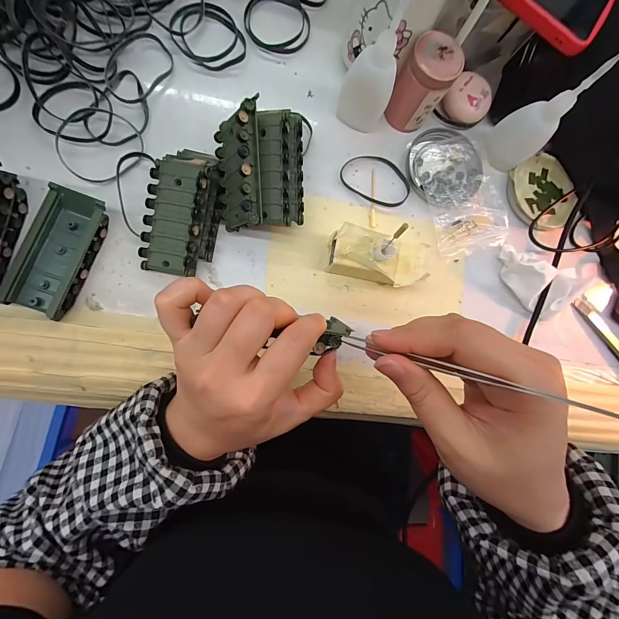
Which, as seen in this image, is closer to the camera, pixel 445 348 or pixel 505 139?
pixel 445 348

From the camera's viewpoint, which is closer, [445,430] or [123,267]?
[445,430]

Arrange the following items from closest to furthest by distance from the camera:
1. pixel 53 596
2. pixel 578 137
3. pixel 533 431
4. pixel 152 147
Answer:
pixel 533 431 → pixel 53 596 → pixel 152 147 → pixel 578 137

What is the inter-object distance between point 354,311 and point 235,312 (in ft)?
0.49

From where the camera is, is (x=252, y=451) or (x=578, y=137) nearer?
(x=252, y=451)

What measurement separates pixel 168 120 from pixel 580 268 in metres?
0.44

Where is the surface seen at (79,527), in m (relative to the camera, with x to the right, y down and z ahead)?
(-0.150, 0.143, 0.198)

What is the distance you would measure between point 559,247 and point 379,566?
1.355 feet

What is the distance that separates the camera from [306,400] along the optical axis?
19.3 centimetres

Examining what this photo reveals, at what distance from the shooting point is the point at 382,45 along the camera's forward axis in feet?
0.76

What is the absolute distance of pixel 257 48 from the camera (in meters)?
0.29

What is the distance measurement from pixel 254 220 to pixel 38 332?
0.620ft

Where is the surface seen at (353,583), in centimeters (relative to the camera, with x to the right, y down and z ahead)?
(5.3, 32.6, 36.1)

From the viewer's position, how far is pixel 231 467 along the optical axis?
8.29 inches

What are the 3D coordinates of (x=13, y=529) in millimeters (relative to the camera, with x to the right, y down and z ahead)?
(-211, 157, 217)

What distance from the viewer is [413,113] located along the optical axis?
0.29m

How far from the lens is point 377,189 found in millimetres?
298

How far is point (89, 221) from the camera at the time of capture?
0.24 m

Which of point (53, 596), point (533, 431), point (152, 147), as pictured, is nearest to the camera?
point (533, 431)

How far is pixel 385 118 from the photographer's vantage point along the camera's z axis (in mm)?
307

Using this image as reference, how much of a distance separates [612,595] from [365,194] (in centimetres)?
34.6

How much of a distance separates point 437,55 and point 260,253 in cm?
21.8

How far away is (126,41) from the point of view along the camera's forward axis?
0.868 ft
